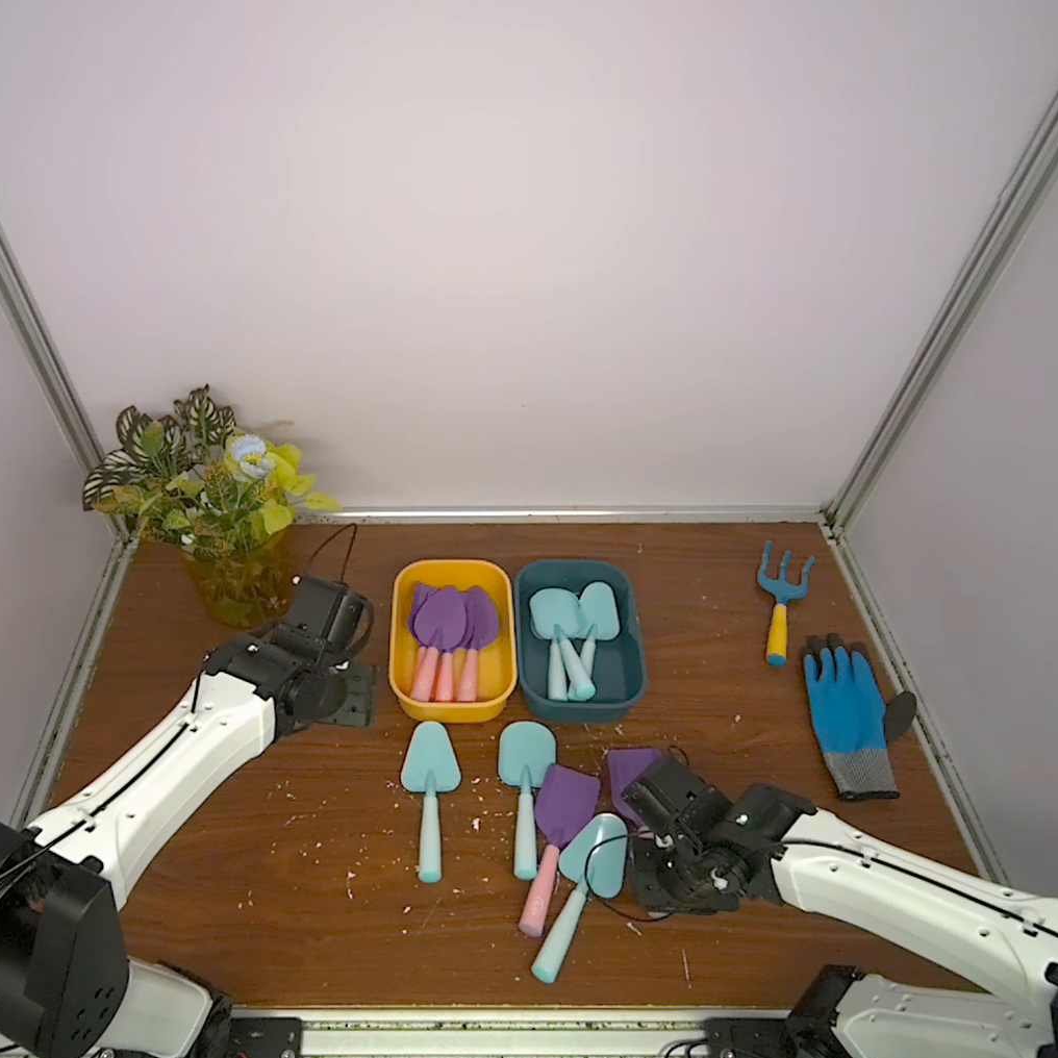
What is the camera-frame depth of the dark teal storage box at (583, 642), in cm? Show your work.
True size ≈ 23.9 cm
Edge pixels: (583, 559), (583, 725)
Size in the image = 725 - 559 = 166 px
Focal length ≈ 750 px
Distance = focal length × true size / size in the image = 750 × 23.9 / 166 = 108.0 cm
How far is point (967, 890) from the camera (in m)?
0.49
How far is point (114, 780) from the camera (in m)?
0.49
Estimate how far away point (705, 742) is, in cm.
97.1
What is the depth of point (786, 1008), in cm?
68.3
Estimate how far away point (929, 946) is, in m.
0.49
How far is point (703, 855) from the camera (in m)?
0.63
